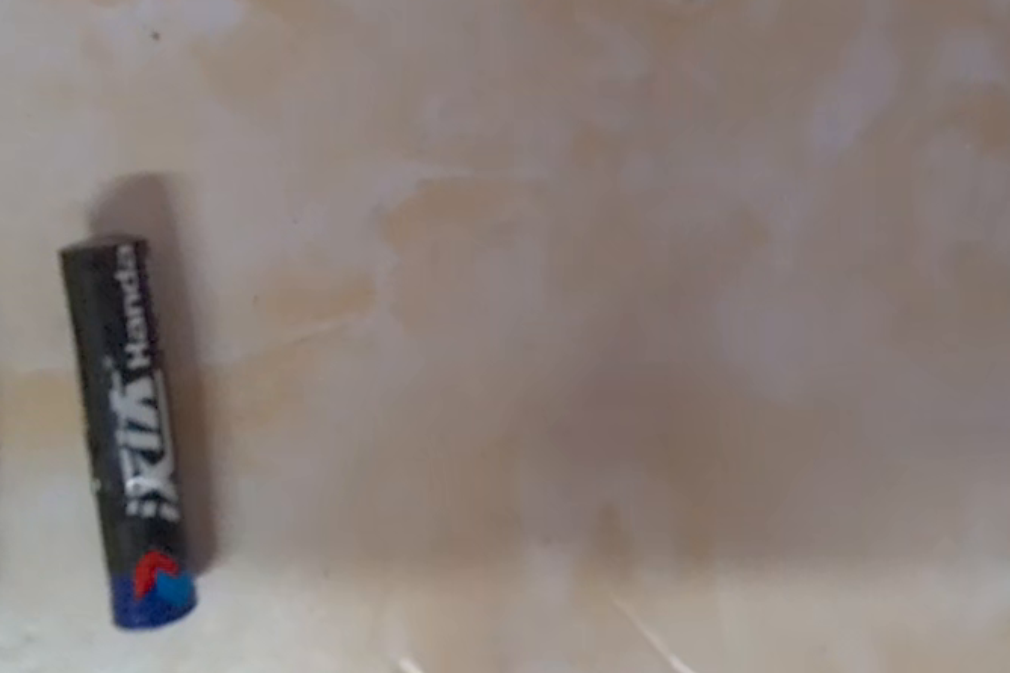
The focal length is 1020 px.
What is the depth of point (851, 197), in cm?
12.3
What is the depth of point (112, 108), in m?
0.121
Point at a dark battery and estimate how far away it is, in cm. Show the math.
Pixel: (109, 291)
Edges: (102, 237), (158, 625)
Size in the image = √((158 - 102)² + (625 - 237)²) = 392 px
True size ≈ 4.3 cm
Depth = focal length × true size / size in the image = 1020 × 4.3 / 392 = 11.2 cm
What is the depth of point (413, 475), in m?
0.127
